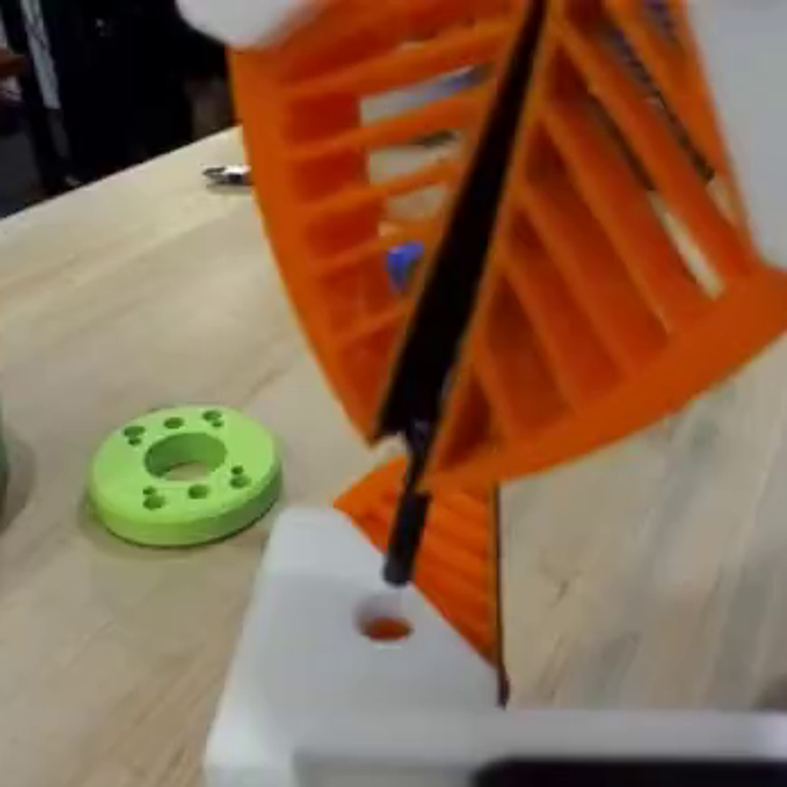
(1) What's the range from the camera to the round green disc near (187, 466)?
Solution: 42.2 centimetres or so.
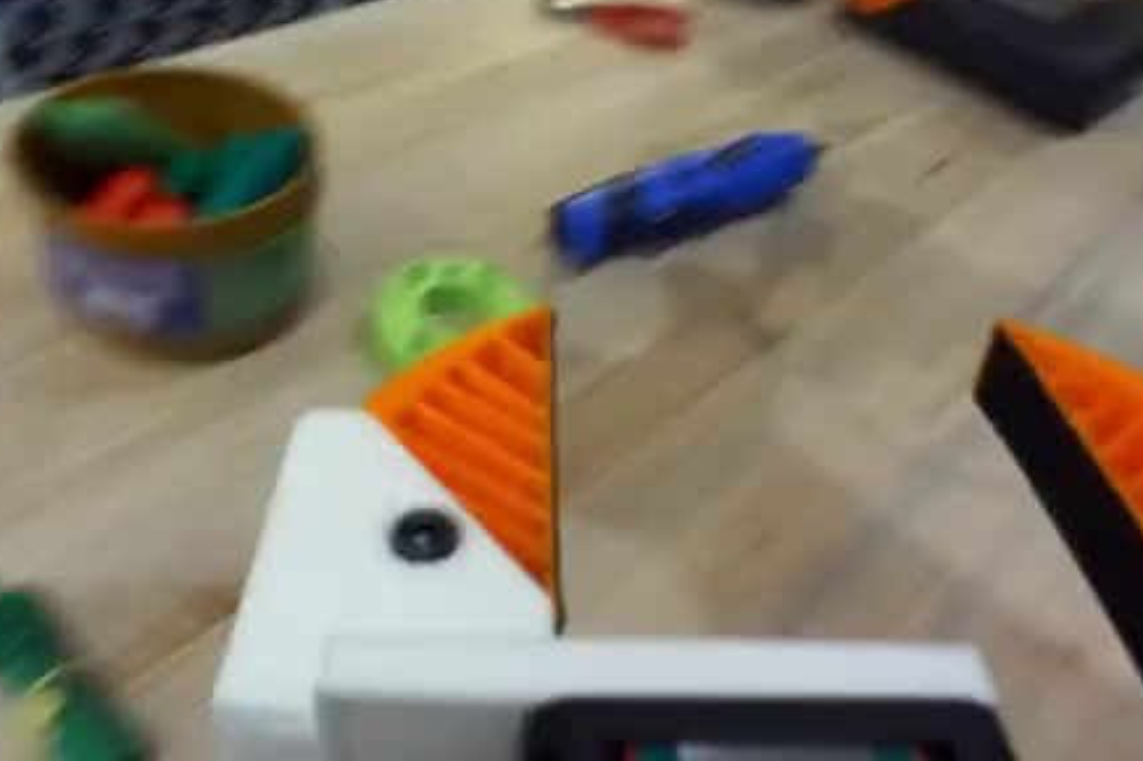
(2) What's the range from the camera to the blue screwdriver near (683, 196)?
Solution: 58.3 centimetres or so.
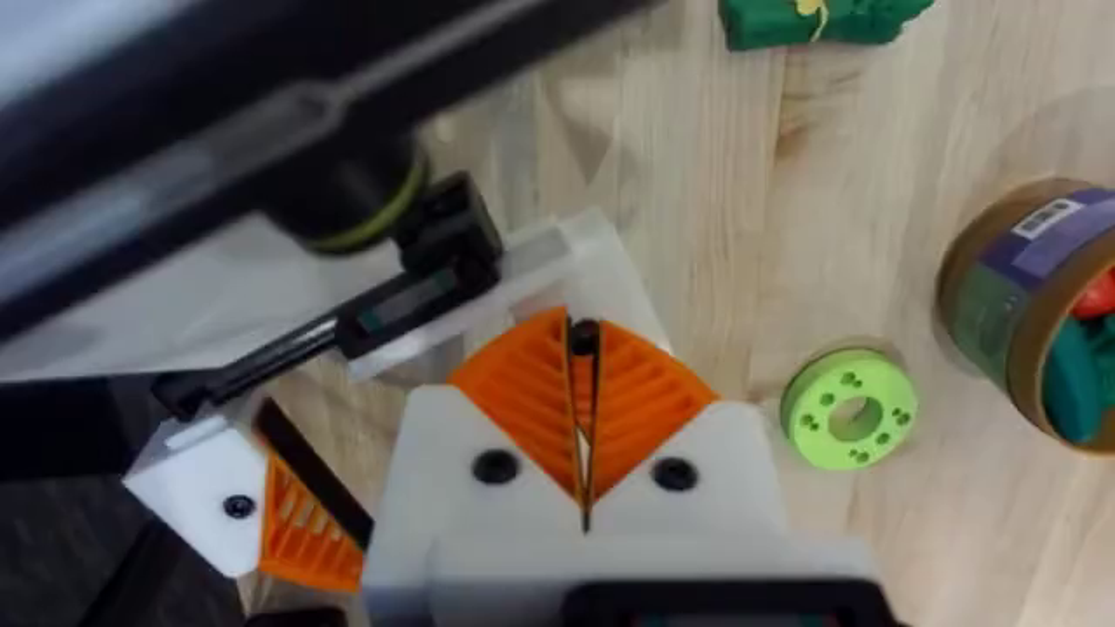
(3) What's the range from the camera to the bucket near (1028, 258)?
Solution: 34.6 centimetres or so.
